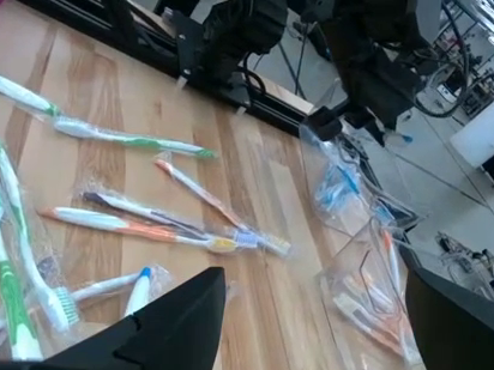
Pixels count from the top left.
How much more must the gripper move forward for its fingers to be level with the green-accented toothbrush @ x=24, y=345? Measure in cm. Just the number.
8.9
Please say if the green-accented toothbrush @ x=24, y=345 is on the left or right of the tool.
left
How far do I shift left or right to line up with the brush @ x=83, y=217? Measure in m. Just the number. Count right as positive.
-0.176
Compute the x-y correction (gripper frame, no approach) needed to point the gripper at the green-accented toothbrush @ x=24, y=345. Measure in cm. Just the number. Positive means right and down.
-15.9, 9.4
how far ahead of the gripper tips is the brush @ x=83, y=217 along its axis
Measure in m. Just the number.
0.209
